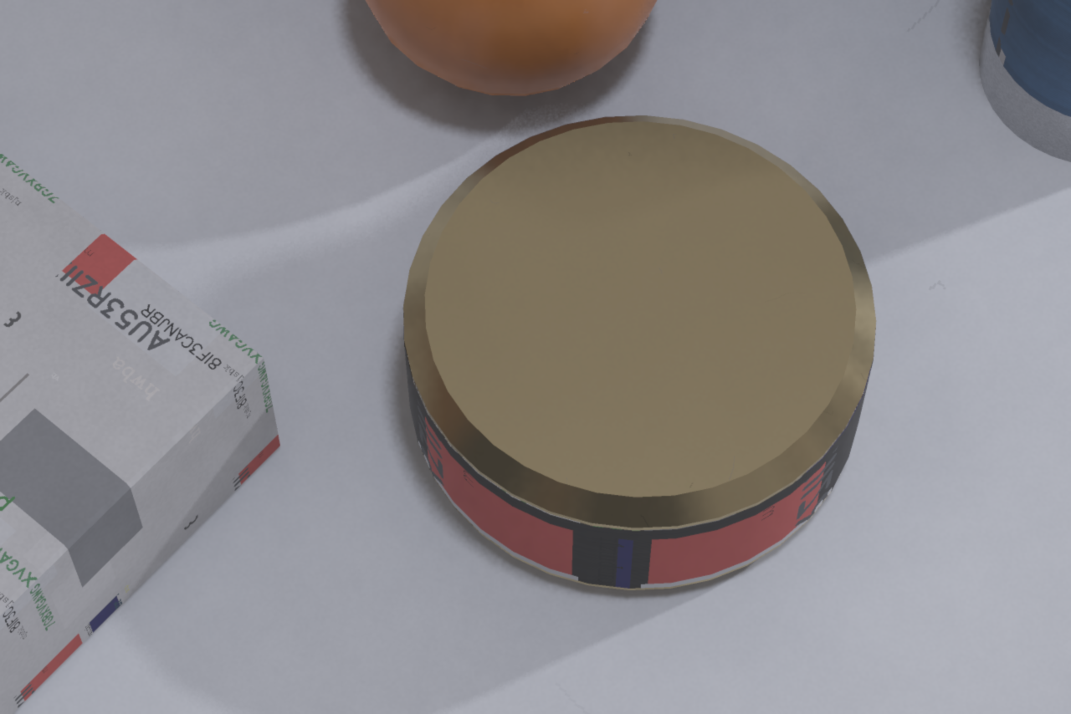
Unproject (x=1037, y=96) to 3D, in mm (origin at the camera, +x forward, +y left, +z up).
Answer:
(519, -98, 51)

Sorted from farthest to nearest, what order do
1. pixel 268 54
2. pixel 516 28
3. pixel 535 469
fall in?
pixel 268 54, pixel 516 28, pixel 535 469

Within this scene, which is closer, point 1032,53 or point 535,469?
point 535,469

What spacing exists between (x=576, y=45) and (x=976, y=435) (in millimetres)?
105

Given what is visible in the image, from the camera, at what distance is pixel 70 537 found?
45.2 centimetres

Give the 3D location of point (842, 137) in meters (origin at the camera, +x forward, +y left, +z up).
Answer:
(0.533, -0.062, 0.044)

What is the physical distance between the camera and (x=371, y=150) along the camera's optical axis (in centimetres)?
53.2

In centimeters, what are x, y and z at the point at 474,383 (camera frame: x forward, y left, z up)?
(46.8, 1.1, -0.5)

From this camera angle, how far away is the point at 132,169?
1.739 feet

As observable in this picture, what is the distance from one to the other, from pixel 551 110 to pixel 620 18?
0.035 m

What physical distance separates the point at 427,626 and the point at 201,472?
0.049 meters

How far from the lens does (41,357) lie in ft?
1.537

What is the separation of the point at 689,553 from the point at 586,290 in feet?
0.165

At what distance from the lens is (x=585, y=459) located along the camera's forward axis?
46.0 centimetres

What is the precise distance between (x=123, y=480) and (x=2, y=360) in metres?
0.033

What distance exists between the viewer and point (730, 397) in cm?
46.6

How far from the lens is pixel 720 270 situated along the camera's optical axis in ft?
1.569

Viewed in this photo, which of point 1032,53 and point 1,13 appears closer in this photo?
point 1032,53

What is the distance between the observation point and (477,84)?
20.30 inches

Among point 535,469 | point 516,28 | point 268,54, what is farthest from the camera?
point 268,54

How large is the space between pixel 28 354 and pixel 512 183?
0.303ft

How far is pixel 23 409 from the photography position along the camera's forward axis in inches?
18.25
